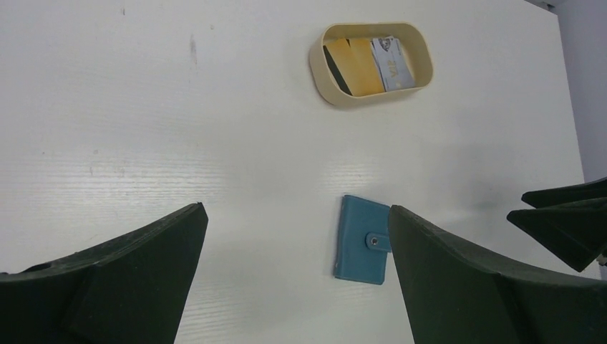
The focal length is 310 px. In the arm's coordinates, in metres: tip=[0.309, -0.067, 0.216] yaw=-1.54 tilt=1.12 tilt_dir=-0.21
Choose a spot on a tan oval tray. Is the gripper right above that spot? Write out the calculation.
Tan oval tray: pixel (321, 68)
Where the gripper would land: (221, 221)
Offset right in the picture ≈ 0.112 m
Offset up in the picture ≈ 0.196 m
Picture right, in the arm's axes = (cos(yaw), sin(yaw)) = (cos(-1.54), sin(-1.54)) = (0.031, -1.000)
Picture up, in the arm's axes = (-sin(yaw), cos(yaw)) = (1.000, 0.031)
Move = offset right × picture right + offset up × picture up = 0.112 × (0.031, -1.000) + 0.196 × (1.000, 0.031) = (0.199, -0.106) m
Goal = tip + move = (0.309, -0.067) + (0.199, -0.106) = (0.508, -0.173) m
Distance to move = √(0.199² + (-0.106)²) = 0.225 m
Lined up (within 0.02 m)? 0.225 ≥ 0.02, so no
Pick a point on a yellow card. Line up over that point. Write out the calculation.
Yellow card: pixel (355, 66)
Where the gripper would land: (221, 221)
Offset right in the picture ≈ 0.173 m
Offset up in the picture ≈ 0.220 m
Picture right, in the arm's axes = (cos(yaw), sin(yaw)) = (cos(-1.54), sin(-1.54)) = (0.031, -1.000)
Picture up, in the arm's axes = (-sin(yaw), cos(yaw)) = (1.000, 0.031)
Move = offset right × picture right + offset up × picture up = 0.173 × (0.031, -1.000) + 0.220 × (1.000, 0.031) = (0.225, -0.166) m
Goal = tip + move = (0.309, -0.067) + (0.225, -0.166) = (0.534, -0.233) m
Distance to move = √(0.225² + (-0.166)²) = 0.280 m
Already lined up (within 0.02 m)? 0.280 ≥ 0.02, so no
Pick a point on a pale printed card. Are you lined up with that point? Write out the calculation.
Pale printed card: pixel (393, 60)
Where the gripper would land: (221, 221)
Offset right in the picture ≈ 0.242 m
Offset up in the picture ≈ 0.246 m
Picture right, in the arm's axes = (cos(yaw), sin(yaw)) = (cos(-1.54), sin(-1.54)) = (0.031, -1.000)
Picture up, in the arm's axes = (-sin(yaw), cos(yaw)) = (1.000, 0.031)
Move = offset right × picture right + offset up × picture up = 0.242 × (0.031, -1.000) + 0.246 × (1.000, 0.031) = (0.254, -0.234) m
Goal = tip + move = (0.309, -0.067) + (0.254, -0.234) = (0.563, -0.301) m
Distance to move = √(0.254² + (-0.234)²) = 0.345 m
Lined up (within 0.02 m)? 0.345 ≥ 0.02, so no
